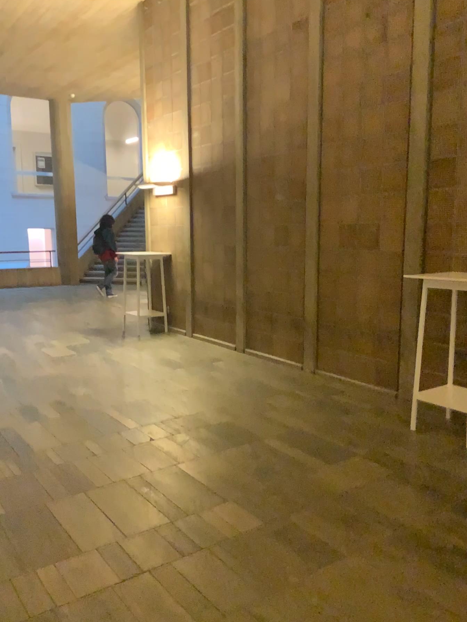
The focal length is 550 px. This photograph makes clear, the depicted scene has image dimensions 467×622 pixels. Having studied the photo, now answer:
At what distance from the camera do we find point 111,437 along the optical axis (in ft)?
13.2

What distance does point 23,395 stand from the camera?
4.94 metres

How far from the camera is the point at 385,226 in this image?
4.87 metres

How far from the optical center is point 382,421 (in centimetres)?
434

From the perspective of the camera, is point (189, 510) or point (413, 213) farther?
point (413, 213)

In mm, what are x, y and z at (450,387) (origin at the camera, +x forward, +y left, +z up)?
(4169, -1639, -580)

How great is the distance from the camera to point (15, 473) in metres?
3.46

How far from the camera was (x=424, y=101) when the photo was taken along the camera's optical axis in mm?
4441

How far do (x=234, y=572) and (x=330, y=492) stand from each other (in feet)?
3.05

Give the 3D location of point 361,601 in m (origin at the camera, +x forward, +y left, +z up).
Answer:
(2.28, -0.53, -1.19)

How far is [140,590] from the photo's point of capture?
234 cm

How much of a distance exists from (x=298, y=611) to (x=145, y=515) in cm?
104

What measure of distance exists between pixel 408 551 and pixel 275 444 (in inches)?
55.2

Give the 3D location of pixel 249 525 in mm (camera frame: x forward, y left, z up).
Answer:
(2852, -83, -1104)

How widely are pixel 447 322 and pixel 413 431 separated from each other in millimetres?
911

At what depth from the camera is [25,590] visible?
92.0 inches

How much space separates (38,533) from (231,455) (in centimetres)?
136

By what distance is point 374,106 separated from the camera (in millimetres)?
4868

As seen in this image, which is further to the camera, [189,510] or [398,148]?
[398,148]

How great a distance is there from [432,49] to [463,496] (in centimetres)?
337
